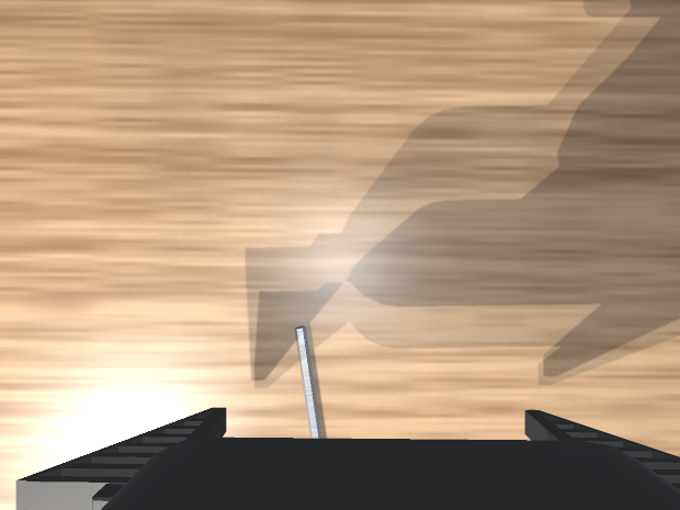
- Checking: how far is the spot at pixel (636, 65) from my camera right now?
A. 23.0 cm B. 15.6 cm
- B
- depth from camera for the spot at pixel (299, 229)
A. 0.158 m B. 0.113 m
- A
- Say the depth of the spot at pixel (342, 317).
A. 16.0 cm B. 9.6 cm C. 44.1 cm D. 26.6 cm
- A
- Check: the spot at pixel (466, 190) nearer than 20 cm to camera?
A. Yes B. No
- A
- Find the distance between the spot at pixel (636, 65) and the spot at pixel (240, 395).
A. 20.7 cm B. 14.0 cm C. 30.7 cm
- A
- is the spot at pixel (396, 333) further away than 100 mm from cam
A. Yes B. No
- A
